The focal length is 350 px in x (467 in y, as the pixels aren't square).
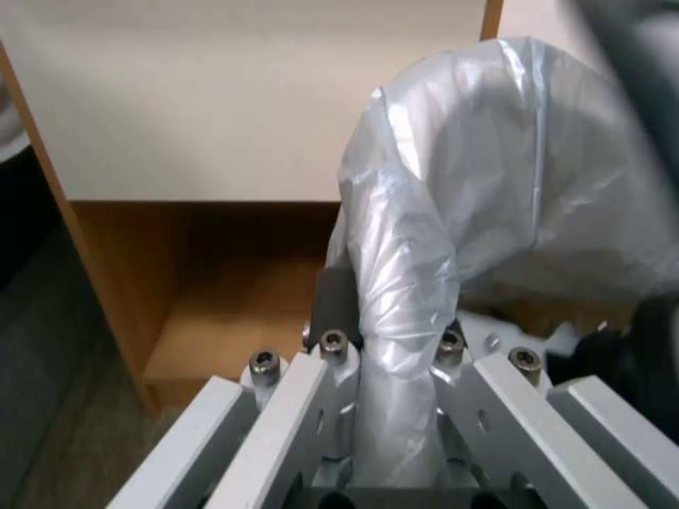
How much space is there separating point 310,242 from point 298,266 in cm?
5.1

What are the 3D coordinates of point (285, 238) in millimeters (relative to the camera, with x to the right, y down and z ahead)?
(-101, -20, 641)

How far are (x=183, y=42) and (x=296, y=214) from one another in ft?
1.435

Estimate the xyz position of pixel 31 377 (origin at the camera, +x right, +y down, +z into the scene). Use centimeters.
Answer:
(-39.9, 12.1, 44.2)

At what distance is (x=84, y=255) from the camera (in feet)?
1.167

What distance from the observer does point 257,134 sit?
0.291 meters

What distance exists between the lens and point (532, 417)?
0.231 ft

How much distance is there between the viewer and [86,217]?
347 millimetres

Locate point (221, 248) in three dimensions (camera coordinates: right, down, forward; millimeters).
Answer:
(-212, -6, 622)

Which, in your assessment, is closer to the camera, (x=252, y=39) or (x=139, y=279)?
(x=252, y=39)

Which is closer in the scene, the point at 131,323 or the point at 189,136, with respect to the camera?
the point at 189,136

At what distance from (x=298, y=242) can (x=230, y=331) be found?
0.183 metres

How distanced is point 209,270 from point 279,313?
0.482 ft

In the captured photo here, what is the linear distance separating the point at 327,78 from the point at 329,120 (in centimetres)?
2.6

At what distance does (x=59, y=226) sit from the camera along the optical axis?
0.482 meters

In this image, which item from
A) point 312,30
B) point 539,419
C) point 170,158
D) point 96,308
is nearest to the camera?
point 539,419

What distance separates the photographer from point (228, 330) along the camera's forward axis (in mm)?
513

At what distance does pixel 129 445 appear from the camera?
0.464m

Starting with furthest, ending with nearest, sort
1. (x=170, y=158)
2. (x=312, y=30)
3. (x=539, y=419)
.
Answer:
(x=170, y=158)
(x=312, y=30)
(x=539, y=419)

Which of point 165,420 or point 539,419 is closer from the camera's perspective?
point 539,419

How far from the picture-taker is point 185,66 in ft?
0.863

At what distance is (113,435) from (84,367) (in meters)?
0.116

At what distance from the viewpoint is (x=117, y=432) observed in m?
0.474
